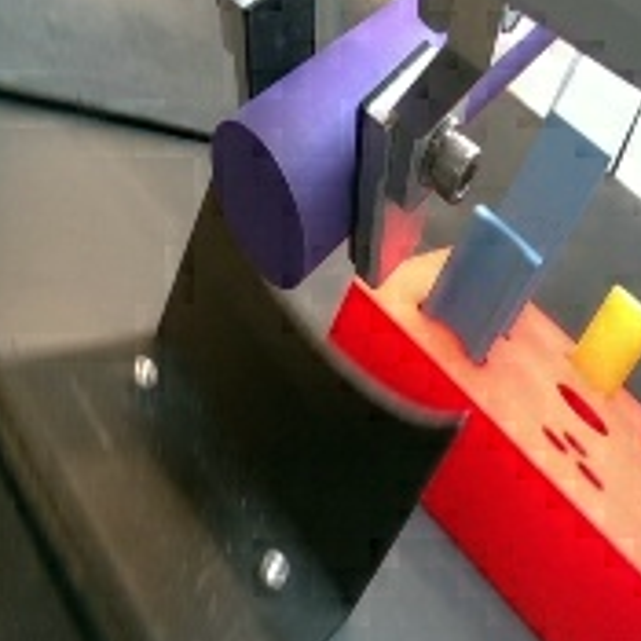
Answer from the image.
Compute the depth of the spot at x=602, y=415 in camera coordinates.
about 14.4 inches
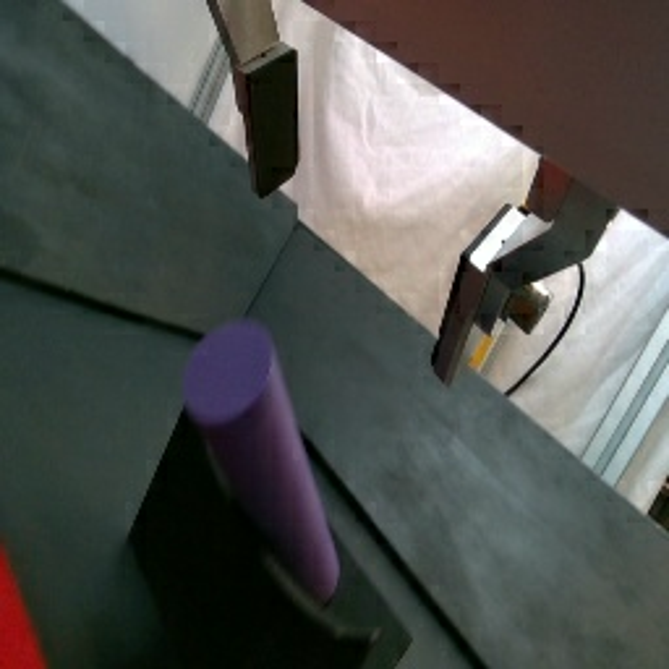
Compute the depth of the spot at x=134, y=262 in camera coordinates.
about 15.9 inches
